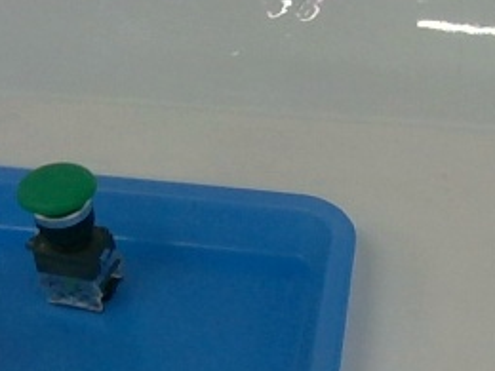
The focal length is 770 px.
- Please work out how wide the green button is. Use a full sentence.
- Side to side, the width of the green button is about 0.039 m.
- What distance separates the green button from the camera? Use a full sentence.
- The distance between the lens and the green button is 0.376 m.
